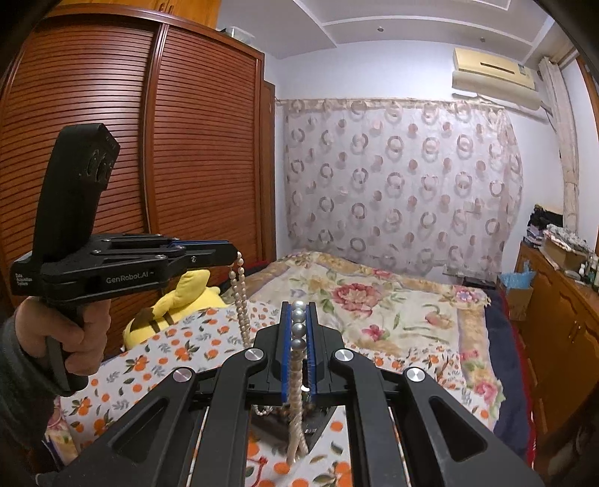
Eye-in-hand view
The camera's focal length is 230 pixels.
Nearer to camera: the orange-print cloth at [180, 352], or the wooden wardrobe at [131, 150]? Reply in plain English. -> The orange-print cloth.
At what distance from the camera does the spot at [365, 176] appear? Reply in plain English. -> 192.6 cm.
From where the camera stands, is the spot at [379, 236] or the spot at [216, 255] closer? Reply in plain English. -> The spot at [216, 255] is nearer the lens.
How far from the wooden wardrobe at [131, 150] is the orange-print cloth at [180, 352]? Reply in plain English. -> About 77.9 cm apart.
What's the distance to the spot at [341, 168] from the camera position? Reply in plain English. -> 200.9 cm, roughly.
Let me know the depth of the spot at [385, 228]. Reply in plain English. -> I'd estimate 198.1 cm.
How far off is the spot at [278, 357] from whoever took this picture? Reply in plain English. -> 8.0 cm, roughly.
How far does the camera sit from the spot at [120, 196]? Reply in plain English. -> The spot at [120, 196] sits about 67.0 cm away.
